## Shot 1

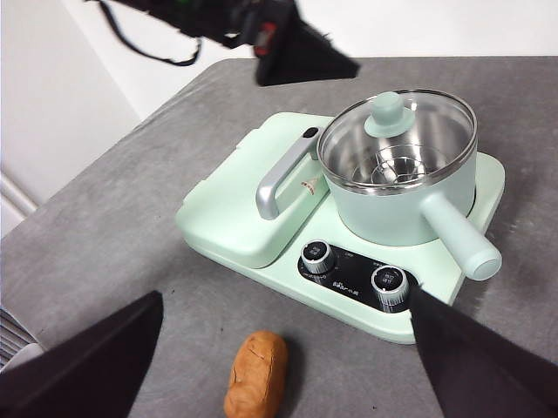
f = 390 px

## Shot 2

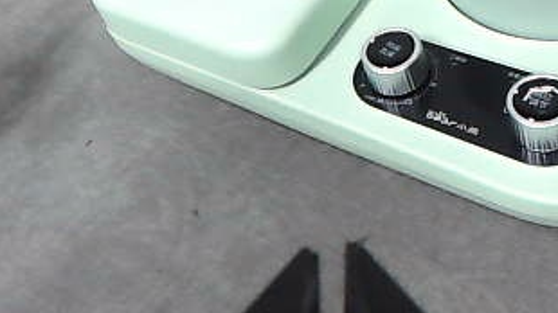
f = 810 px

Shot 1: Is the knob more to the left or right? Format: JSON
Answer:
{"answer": "right"}
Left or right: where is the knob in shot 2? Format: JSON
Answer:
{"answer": "right"}
